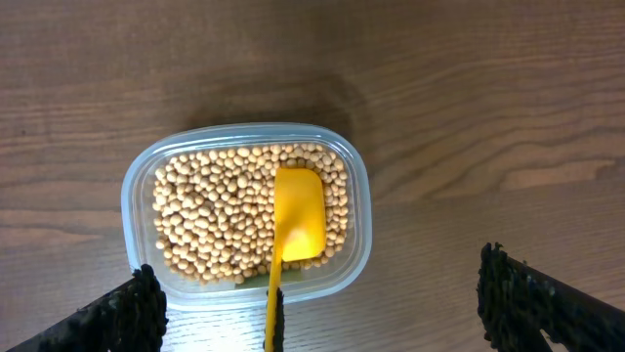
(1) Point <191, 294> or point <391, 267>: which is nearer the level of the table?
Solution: point <391, 267>
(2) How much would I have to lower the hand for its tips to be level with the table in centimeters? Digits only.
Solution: 19.0
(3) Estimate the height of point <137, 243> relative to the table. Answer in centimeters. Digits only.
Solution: 7.1
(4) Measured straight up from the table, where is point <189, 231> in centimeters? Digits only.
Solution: 5.8
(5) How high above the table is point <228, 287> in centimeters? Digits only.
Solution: 6.2
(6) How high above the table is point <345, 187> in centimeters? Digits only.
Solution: 5.3
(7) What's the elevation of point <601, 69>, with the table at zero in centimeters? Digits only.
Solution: 0.0
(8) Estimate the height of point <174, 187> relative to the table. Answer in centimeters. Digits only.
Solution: 5.7
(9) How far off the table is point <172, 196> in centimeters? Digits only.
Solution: 5.8
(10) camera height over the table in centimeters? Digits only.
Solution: 28.1
